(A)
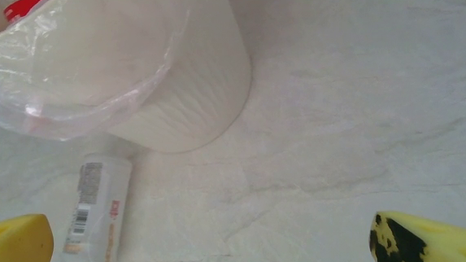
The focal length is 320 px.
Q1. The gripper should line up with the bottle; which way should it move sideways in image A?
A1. left

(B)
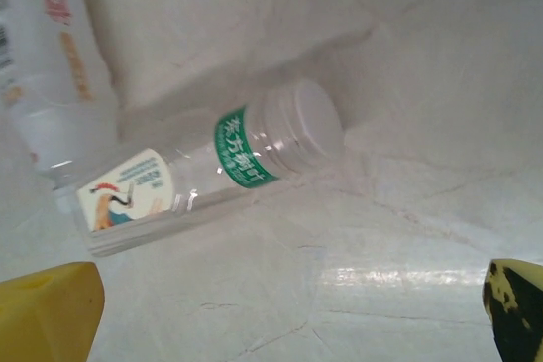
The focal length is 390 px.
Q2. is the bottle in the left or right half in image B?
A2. left

